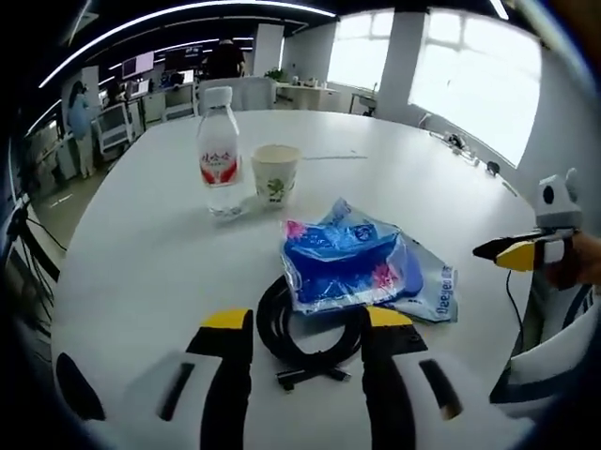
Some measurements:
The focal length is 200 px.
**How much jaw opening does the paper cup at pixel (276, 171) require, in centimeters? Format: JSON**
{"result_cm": 5.5}

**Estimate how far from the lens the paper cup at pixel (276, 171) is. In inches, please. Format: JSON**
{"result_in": 9.7}

